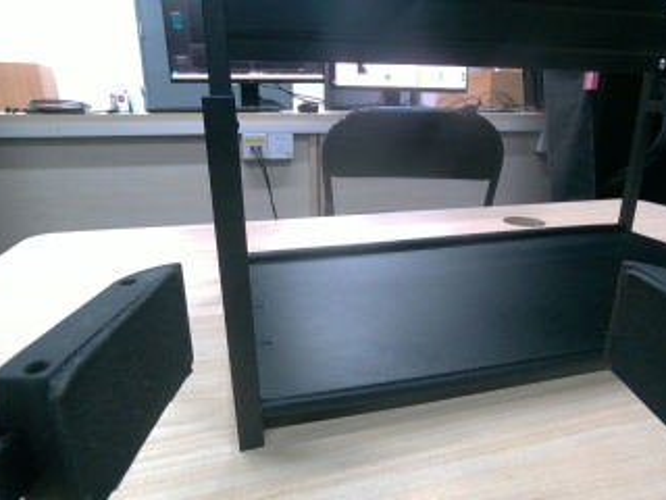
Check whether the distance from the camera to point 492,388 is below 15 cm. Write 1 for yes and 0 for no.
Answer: 0
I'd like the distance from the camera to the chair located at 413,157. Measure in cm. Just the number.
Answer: 113.8
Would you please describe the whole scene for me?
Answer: A black rack with upright posts and a flat lower shelf stands on a light-coloured table, with the dark gripper jaws visible at the left and right edges. Behind the table there is a chair with a dark backrest. Further back, computer screens and assorted items sit on another work surface, with a power outlet below it.
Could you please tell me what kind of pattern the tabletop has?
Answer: The tabletop has a light wood-grain pattern.
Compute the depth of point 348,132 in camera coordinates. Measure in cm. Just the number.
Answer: 113.1
